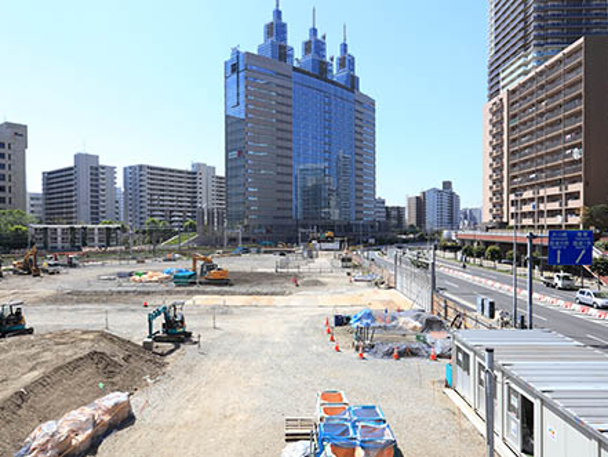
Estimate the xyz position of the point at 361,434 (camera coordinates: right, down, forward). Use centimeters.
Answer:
(161, 577, 1209)

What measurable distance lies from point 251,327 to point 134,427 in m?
15.4

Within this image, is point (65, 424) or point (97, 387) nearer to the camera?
point (65, 424)

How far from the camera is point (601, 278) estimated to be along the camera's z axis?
49.1 metres

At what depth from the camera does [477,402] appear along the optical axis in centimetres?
1548

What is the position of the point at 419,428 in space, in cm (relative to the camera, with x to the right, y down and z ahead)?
(383, 666, 1440)

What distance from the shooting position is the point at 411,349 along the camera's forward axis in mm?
23032

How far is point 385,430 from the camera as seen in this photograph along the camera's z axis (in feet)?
39.9

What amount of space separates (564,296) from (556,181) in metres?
43.1

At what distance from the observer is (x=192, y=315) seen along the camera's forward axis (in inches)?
1335

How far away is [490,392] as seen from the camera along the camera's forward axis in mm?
7878

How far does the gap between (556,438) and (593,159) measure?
240ft

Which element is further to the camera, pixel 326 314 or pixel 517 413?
pixel 326 314

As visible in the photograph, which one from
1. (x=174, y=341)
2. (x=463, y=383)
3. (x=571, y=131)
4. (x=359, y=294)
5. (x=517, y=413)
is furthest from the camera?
(x=571, y=131)

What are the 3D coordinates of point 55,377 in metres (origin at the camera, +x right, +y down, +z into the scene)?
(-9.61, 5.77, 16.27)

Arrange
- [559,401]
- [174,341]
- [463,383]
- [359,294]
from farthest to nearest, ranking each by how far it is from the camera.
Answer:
[359,294] → [174,341] → [463,383] → [559,401]

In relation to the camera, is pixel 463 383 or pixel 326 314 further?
pixel 326 314

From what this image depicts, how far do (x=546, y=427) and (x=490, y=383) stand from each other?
13.7 feet

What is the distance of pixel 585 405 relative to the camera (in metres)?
10.0

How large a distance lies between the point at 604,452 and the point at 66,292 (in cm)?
4877

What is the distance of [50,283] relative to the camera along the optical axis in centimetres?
5240

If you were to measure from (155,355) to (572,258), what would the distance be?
77.7ft

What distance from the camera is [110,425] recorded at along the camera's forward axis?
14.0 m
